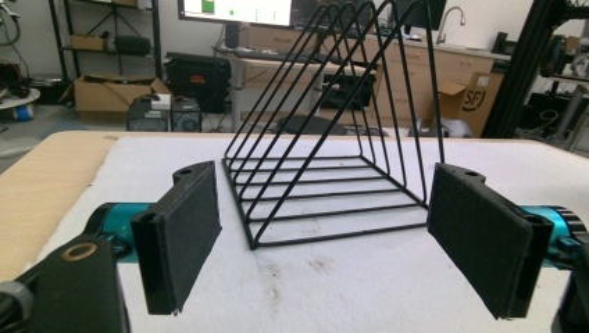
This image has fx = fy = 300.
### Estimate the distance from the camera to the point at (121, 52). (Unit: meters)
Looks like 2.49 metres.

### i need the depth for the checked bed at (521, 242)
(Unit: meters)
I can't spot any checked bed.

### quick check: the rack at (327, 131) or the point at (291, 231) closer to cam?
The rack at (327, 131) is nearer the lens.

### Find the distance between the point at (81, 107) and the point at (478, 85). (Unit: meters)
Roughly 3.27 metres.

